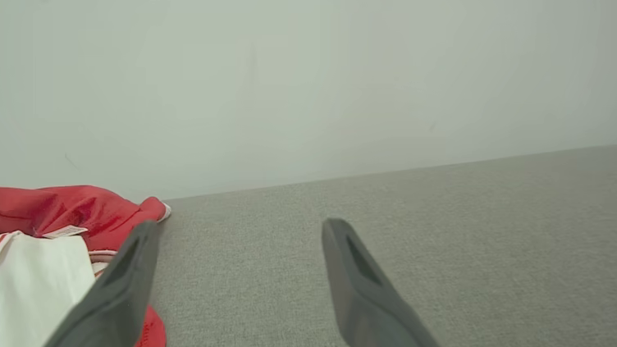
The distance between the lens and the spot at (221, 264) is 33 cm.
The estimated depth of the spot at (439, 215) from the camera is 38 cm.
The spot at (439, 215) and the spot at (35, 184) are 62 cm apart.
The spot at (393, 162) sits 69 cm from the camera.
